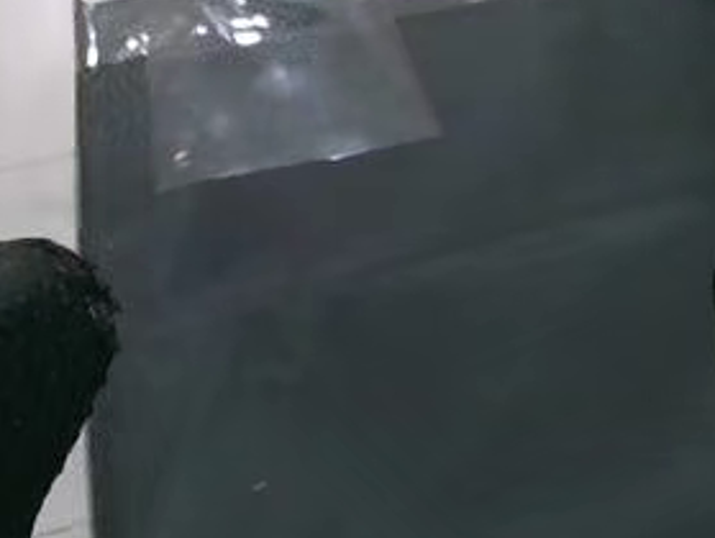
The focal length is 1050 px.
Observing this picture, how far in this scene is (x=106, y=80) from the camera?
0.908ft

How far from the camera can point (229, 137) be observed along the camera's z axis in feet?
0.837

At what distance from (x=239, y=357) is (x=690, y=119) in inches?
4.56

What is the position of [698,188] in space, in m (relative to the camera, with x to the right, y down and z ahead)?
(0.074, -0.018, 0.226)

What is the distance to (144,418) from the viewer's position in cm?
21.1

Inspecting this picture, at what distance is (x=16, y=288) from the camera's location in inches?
3.45

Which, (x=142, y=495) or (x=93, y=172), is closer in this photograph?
(x=142, y=495)

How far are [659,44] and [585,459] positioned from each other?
0.118 metres

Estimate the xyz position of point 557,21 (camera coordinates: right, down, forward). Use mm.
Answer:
(52, -64, 264)

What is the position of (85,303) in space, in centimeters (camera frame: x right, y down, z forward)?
(-2.6, 0.3, 10.1)

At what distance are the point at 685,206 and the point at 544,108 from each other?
0.137 feet

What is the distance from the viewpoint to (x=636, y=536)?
17.4 cm

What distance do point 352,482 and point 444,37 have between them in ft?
0.409

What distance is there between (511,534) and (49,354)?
109 millimetres

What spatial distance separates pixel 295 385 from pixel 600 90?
0.103 meters

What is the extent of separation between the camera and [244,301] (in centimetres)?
22.4

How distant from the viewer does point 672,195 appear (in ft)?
0.739

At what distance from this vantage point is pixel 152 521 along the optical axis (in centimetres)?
19.5

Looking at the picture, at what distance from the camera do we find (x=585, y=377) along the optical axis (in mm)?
198
